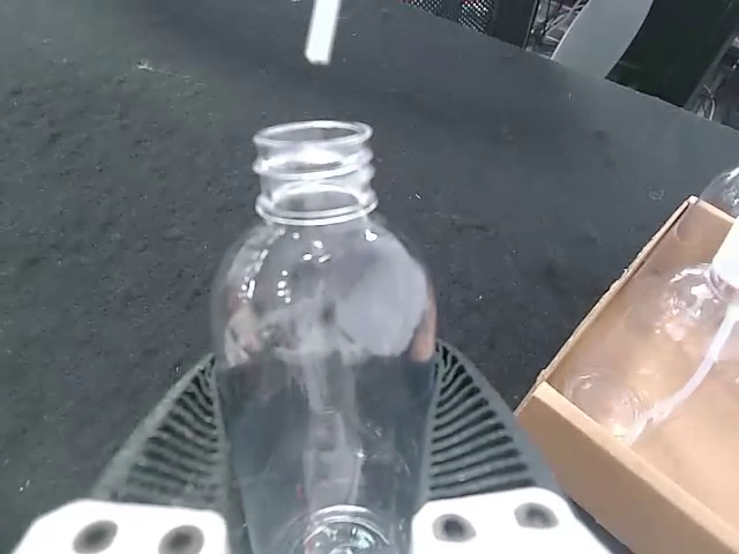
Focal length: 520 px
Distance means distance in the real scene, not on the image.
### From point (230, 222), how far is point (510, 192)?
About 6.7 inches.

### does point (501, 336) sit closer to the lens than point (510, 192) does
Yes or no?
Yes.

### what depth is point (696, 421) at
About 9.5 inches.

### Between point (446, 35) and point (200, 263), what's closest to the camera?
Point (200, 263).

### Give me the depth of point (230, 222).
About 11.8 inches.

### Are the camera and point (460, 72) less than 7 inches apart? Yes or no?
No.

